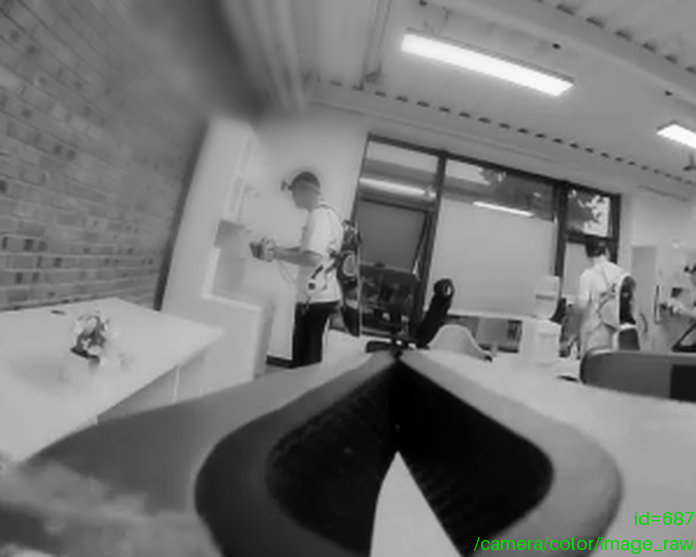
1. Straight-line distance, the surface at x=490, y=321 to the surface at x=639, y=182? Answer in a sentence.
The straight-line distance between the surface at x=490, y=321 and the surface at x=639, y=182 is 2.72 m.
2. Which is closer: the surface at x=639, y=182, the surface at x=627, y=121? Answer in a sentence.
Between the surface at x=639, y=182 and the surface at x=627, y=121, the lens is nearest to the surface at x=627, y=121.
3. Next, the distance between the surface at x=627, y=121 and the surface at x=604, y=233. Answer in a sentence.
The straight-line distance between the surface at x=627, y=121 and the surface at x=604, y=233 is 1.64 m.
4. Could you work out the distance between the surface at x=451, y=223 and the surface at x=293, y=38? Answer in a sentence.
Measured point to point, the surface at x=451, y=223 and the surface at x=293, y=38 are 2.61 m apart.
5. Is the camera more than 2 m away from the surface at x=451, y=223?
Yes
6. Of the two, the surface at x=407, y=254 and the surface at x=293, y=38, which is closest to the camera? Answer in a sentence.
Of the two, the surface at x=407, y=254 and the surface at x=293, y=38, the one nearest the camera is the surface at x=293, y=38.
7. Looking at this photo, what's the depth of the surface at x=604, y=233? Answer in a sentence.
Looking through the camera, the surface at x=604, y=233 is about 3.83 m away.
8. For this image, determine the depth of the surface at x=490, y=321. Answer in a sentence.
The z-distance from the camera to the surface at x=490, y=321 is 3.94 m.
